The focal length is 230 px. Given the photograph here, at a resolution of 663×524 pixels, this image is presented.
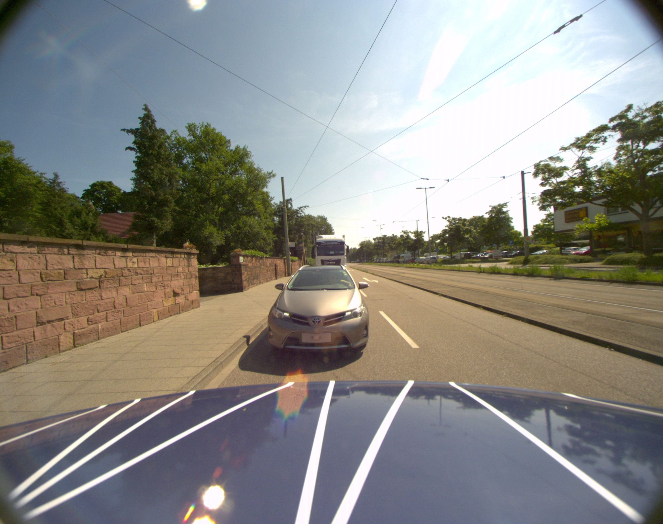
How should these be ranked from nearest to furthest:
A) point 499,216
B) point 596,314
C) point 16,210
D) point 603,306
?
1. point 596,314
2. point 603,306
3. point 16,210
4. point 499,216

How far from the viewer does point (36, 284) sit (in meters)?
3.69

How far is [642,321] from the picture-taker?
512cm

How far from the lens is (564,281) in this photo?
11270mm

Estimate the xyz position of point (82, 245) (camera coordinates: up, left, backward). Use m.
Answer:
(1.60, 20.74, -19.31)

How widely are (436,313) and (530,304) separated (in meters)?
3.03

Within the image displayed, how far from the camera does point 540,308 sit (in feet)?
22.1

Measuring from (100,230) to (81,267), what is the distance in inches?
903

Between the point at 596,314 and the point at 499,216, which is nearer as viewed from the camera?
the point at 596,314

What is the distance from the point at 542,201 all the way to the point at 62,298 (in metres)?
30.1

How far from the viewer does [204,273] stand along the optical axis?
12850 millimetres

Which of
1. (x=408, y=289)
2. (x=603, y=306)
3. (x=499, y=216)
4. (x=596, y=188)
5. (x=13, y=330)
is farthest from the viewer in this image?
(x=499, y=216)

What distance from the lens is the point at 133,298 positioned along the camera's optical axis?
5.44 m

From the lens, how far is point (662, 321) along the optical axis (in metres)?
4.99

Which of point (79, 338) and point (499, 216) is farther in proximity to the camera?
point (499, 216)

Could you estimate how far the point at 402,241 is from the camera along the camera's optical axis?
73.8 m

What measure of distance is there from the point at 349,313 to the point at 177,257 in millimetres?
6062

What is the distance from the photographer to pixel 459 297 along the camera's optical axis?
9.13 meters

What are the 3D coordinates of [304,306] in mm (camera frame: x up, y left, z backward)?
(-729, 494, -4012)

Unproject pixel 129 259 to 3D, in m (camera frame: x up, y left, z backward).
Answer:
(0.13, 4.72, -5.40)

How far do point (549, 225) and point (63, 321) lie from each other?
2778 inches

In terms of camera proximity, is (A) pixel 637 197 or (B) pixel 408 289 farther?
(A) pixel 637 197

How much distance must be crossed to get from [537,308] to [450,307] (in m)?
2.28
